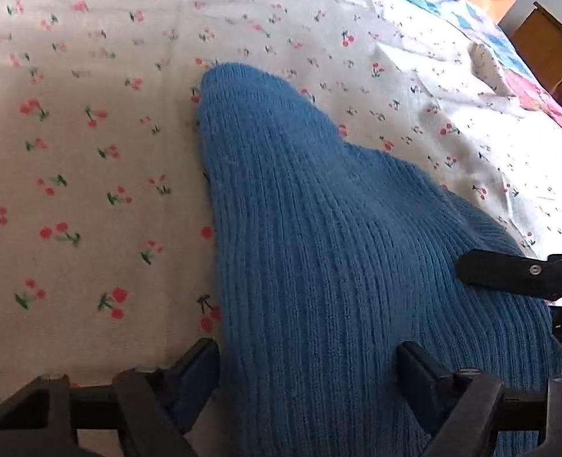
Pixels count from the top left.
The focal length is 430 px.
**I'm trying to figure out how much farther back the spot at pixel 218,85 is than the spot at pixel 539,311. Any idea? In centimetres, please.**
That's about 5.7 centimetres.

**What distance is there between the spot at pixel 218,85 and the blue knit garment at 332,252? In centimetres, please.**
Just about 12.5 centimetres.

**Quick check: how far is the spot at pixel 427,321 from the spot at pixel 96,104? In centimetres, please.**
~21.1 centimetres

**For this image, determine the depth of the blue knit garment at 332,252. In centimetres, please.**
Looks like 17.0 centimetres.

